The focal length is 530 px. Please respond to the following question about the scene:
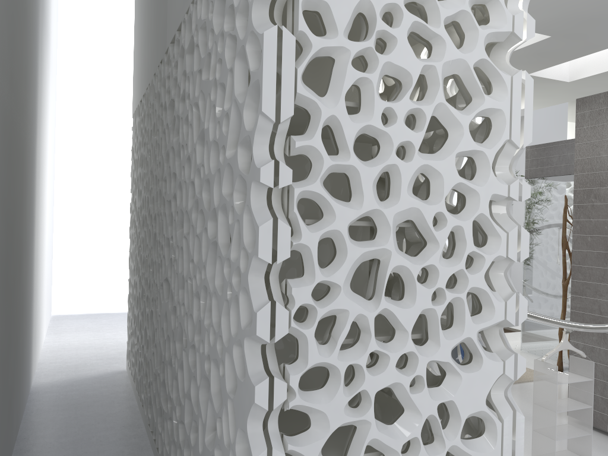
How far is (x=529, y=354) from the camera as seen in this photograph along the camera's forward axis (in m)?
7.13

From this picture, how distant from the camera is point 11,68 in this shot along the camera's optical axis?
3.53 meters

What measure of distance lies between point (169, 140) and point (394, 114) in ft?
7.34

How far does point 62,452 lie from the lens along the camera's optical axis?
413cm

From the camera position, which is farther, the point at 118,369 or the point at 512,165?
the point at 118,369

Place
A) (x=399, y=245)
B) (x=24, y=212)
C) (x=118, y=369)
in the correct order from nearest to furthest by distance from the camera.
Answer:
(x=399, y=245) → (x=24, y=212) → (x=118, y=369)

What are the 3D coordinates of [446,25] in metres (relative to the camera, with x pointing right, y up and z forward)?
(0.68, 0.97, 2.52)

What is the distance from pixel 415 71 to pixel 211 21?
3.63ft

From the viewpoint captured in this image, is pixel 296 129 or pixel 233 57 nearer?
pixel 233 57

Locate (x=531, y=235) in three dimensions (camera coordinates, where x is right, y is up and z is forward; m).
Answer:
(3.12, -0.10, 7.21)

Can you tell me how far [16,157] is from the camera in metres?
3.94

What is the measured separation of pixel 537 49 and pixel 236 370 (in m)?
5.89

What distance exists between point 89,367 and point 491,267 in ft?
18.4

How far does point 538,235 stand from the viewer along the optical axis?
7096 millimetres

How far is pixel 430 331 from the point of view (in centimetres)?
217

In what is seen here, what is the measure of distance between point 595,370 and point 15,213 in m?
4.81

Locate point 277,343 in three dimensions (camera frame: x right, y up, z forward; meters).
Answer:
(-0.14, -0.63, 2.87)

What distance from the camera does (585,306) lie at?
4.51 m

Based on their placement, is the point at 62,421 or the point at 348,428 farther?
the point at 62,421

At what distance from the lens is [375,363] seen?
7.11 feet

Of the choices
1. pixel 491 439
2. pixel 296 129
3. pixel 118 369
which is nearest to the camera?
pixel 491 439

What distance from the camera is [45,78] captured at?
6847mm

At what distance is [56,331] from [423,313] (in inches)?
314
